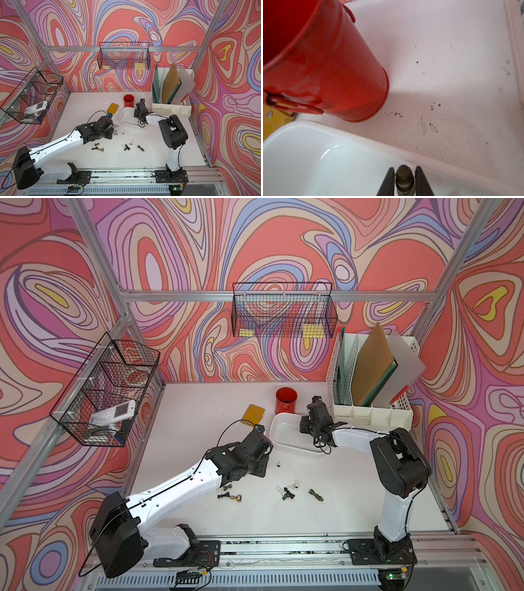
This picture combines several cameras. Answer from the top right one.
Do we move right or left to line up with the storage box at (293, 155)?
left
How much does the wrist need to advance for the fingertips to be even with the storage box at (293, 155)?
roughly 34 millimetres
